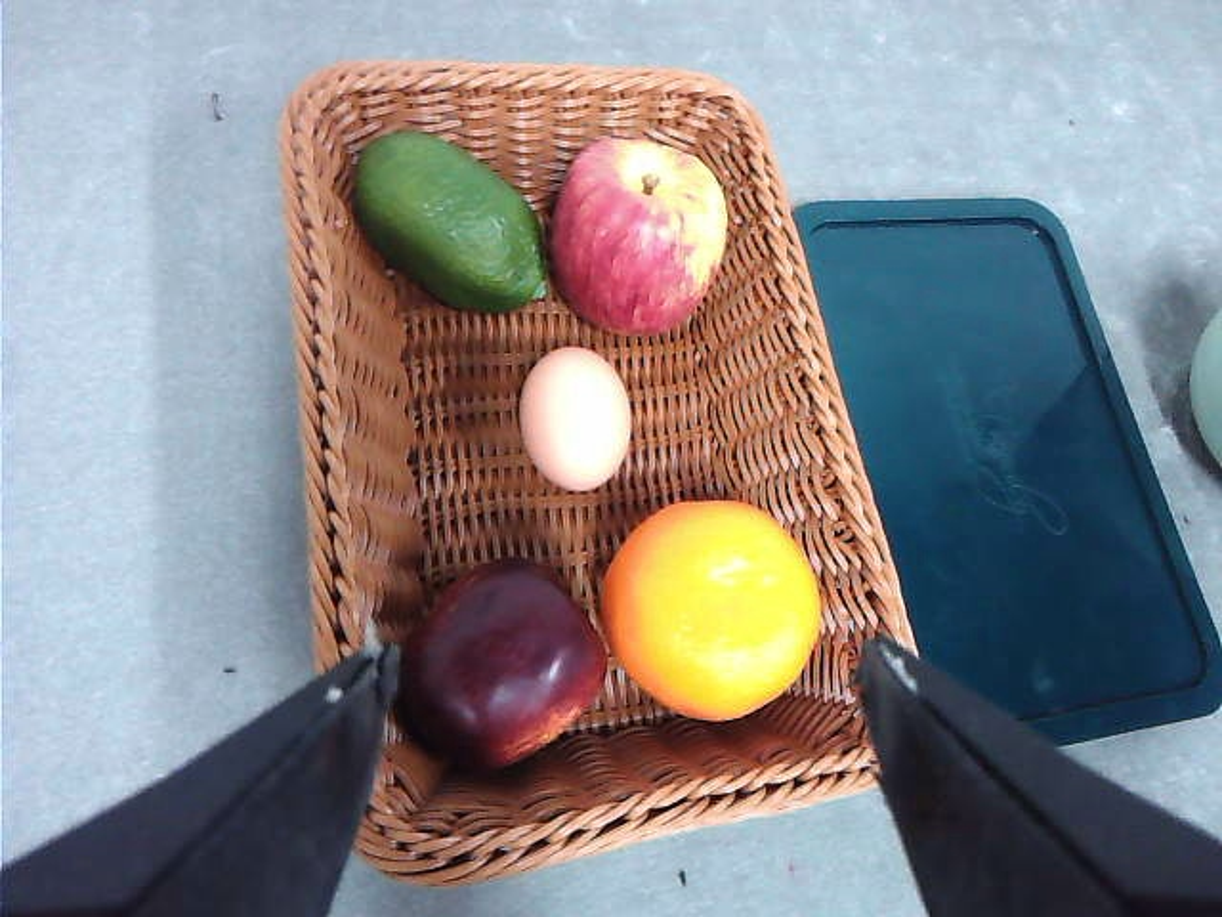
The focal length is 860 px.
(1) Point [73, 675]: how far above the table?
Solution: It's 0.0 inches up.
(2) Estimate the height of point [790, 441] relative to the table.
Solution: Its height is 1.8 inches.
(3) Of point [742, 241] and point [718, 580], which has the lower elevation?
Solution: It's point [742, 241].
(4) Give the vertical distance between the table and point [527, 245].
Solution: Its height is 2.0 inches.
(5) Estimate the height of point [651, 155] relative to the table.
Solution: Its height is 2.9 inches.
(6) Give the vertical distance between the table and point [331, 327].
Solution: It's 2.5 inches up.
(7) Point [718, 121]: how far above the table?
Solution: It's 2.2 inches up.
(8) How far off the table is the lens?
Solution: It's 13.5 inches up.
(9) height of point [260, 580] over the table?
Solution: It's 0.0 inches up.
